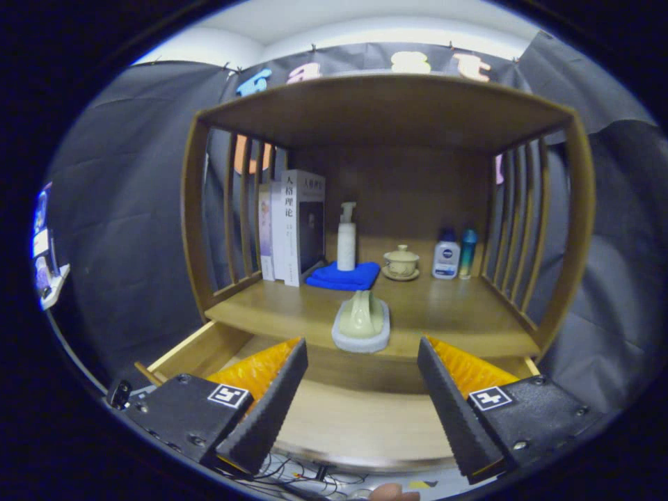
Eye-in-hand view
In camera coordinates, the bench at column 446, row 316 has a depth of 32 centimetres.
The photo places the saucer at column 410, row 277 at a depth of 48 centimetres.
Seen from the camera, the wooden shelf roof at column 391, row 108 lies at a depth of 28 centimetres.
